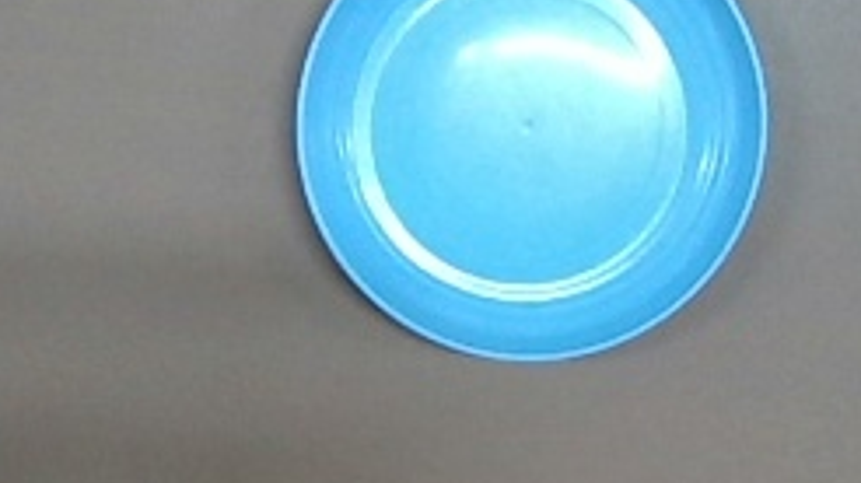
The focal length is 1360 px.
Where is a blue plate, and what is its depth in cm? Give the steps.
Pixel: (530, 89)
Edges: (299, 124), (764, 124)
Size in the image = 764 - 299 = 465 px
Physical size ≈ 19.6 cm
Distance = focal length * physical size / size in the image = 1360 * 19.6 / 465 = 57.3 cm
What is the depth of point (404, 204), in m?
0.590
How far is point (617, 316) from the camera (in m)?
0.587
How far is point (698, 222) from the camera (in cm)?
58.3
